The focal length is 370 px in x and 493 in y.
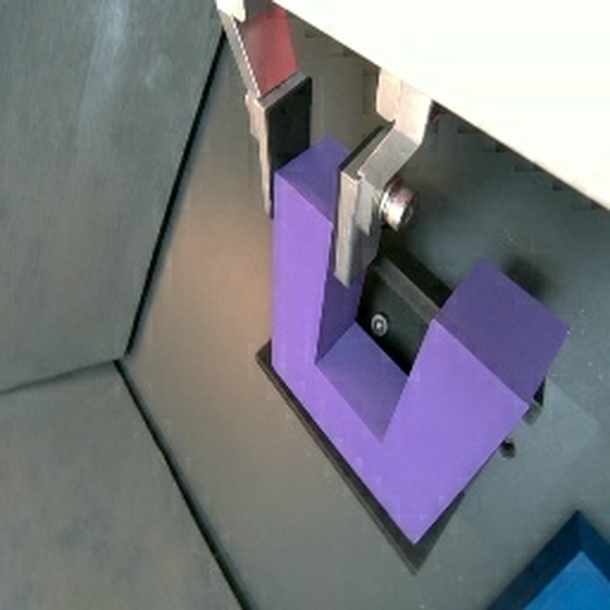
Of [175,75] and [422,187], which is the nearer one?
[422,187]

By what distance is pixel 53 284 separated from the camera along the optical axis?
329mm

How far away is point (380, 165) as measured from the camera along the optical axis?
0.108m

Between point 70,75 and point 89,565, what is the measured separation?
0.944 ft

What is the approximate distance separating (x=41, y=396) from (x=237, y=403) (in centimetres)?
22.0

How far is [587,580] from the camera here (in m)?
0.141

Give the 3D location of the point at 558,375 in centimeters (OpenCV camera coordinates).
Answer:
(11.9, 2.4, 16.8)

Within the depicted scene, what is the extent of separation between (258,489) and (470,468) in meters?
0.186

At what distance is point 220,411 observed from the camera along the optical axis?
0.295m

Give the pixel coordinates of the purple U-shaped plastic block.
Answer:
(394, 394)

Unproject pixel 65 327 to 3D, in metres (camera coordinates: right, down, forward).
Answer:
(-0.217, 0.016, 0.344)

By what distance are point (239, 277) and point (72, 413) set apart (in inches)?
8.25

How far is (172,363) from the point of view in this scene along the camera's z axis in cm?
32.8

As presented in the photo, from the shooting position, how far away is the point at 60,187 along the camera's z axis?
30.2cm

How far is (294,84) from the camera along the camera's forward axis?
0.425 feet

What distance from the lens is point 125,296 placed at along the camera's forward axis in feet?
1.106

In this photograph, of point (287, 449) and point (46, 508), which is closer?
point (287, 449)

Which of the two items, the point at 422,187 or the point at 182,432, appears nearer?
the point at 422,187
